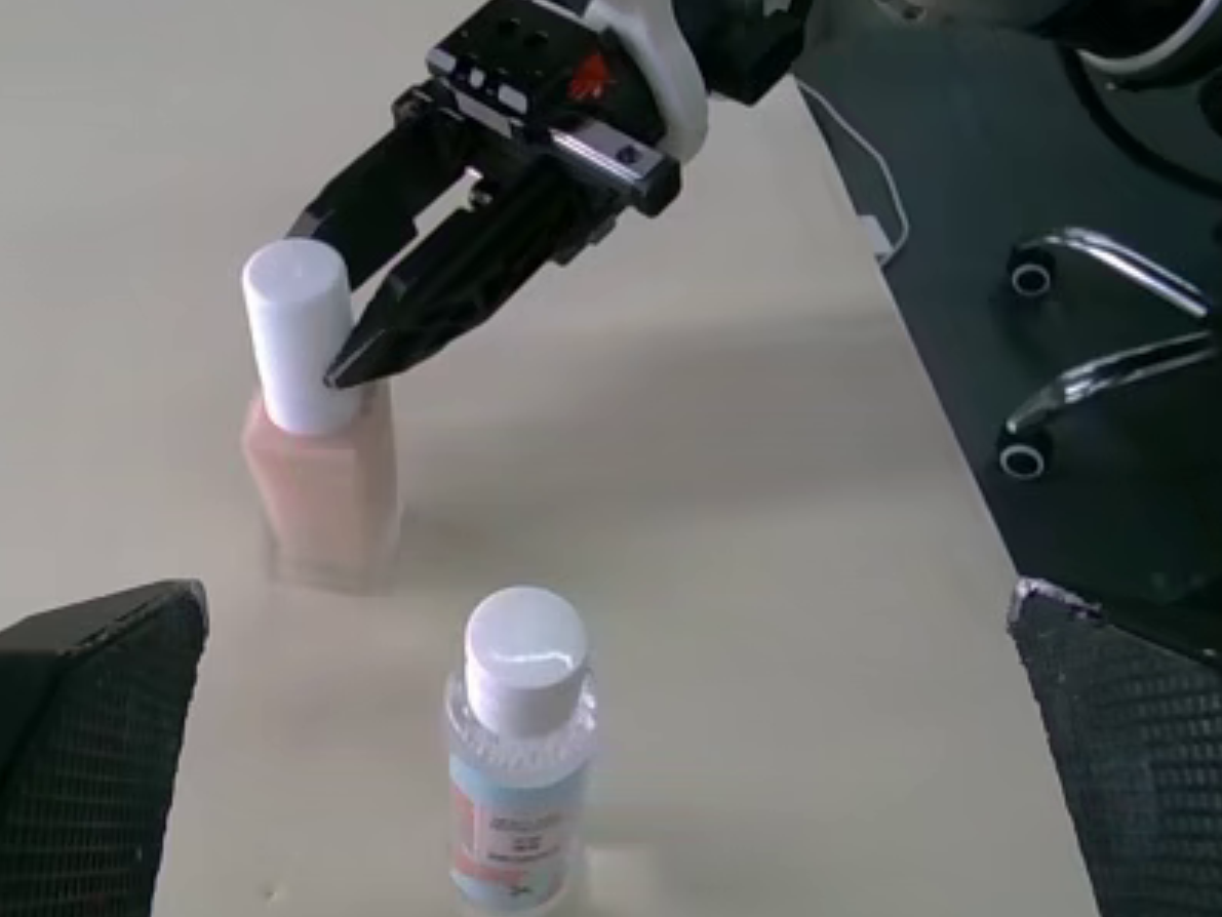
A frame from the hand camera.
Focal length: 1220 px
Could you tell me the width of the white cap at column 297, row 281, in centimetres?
approx. 2.3 centimetres
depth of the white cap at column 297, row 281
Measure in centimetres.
approx. 27.2 centimetres
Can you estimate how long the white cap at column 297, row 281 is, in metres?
approx. 0.046 metres
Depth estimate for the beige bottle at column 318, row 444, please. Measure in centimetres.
approx. 29.8 centimetres
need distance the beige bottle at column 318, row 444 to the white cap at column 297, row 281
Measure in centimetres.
approx. 4.4 centimetres
